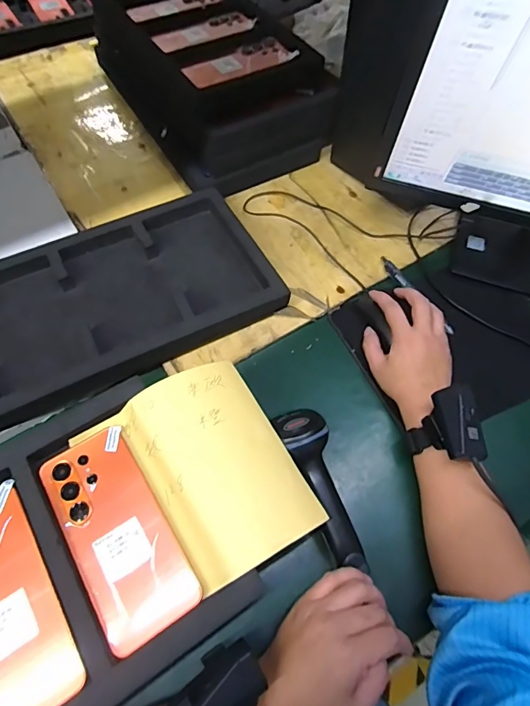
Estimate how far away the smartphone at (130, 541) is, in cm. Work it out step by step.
Edges: (68, 449), (162, 631)
Actual span parallel to the image plane ~ 17.4 cm
Span in pixels = sqrt((162 - 68)**2 + (631 - 449)**2) = 205 px
Focal length ~ 420 px
Distance from the camera = focal length * actual span / span in pixels = 420 * 17.4 / 205 = 35.6 cm
